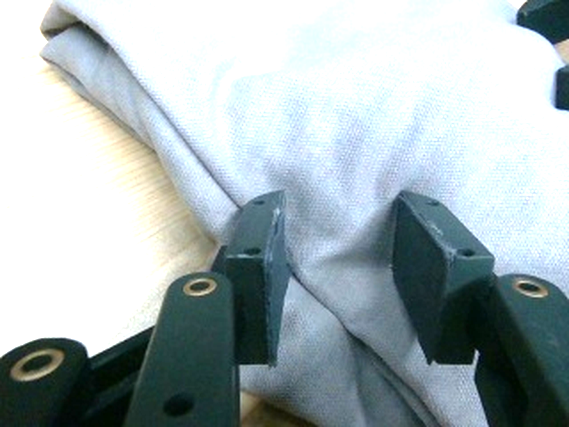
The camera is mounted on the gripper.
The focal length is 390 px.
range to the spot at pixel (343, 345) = 4 inches.
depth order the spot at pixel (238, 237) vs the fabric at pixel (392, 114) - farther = The fabric at pixel (392, 114).
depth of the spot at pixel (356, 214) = 4 inches.
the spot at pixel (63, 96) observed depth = 5 inches.
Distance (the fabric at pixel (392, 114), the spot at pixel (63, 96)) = 4 inches.
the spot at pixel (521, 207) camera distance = 4 inches.
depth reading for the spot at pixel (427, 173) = 4 inches.
